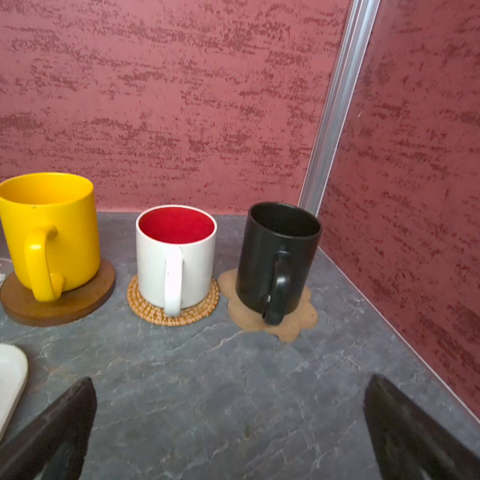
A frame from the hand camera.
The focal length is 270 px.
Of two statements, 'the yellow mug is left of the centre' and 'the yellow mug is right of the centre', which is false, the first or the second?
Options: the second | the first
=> the second
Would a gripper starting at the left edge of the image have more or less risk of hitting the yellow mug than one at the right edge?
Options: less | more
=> more
